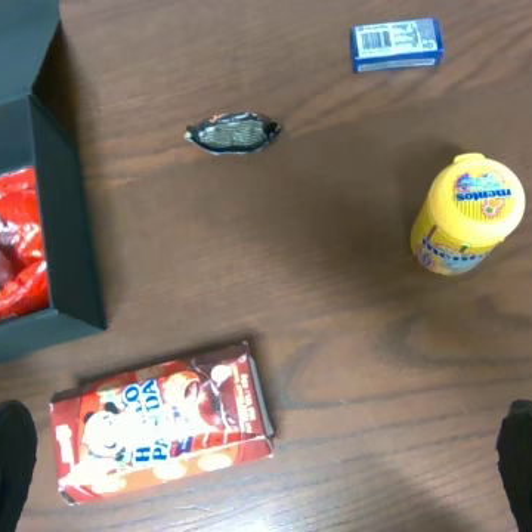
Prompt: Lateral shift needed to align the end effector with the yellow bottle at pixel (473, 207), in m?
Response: Right by 0.125m

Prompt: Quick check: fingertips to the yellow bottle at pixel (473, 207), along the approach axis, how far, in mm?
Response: 207mm

